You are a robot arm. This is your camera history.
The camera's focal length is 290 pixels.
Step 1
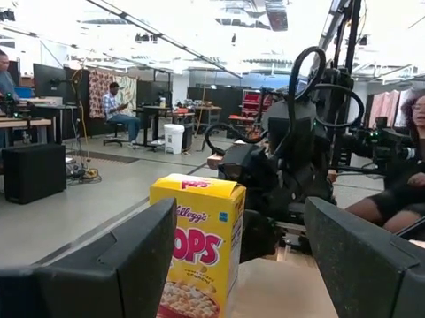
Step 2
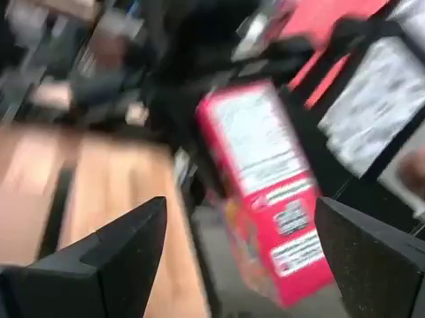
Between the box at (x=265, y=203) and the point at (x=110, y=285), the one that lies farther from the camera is the box at (x=265, y=203).
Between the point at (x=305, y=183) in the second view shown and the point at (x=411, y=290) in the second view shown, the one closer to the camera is the point at (x=411, y=290) in the second view shown.
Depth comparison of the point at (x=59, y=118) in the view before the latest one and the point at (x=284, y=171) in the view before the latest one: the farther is the point at (x=59, y=118) in the view before the latest one.
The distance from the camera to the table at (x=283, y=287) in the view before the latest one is 0.3 metres.
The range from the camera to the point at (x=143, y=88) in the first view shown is 5.4 metres.
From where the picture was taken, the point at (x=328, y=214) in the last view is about 0.1 metres away.
